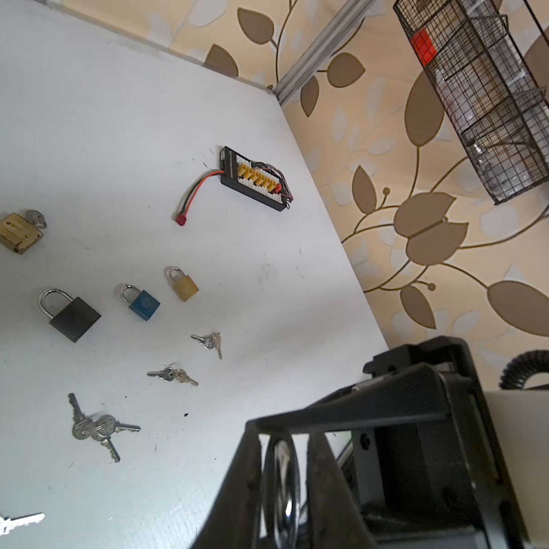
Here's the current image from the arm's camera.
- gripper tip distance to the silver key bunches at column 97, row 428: 11 inches
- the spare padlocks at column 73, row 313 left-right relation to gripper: left
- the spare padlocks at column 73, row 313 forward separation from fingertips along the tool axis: 7 inches
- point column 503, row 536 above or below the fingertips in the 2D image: below
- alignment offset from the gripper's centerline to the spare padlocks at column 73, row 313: left: 8 inches / down: 3 inches
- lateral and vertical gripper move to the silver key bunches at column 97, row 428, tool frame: left: 7 inches / down: 6 inches
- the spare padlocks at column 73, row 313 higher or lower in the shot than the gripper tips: higher
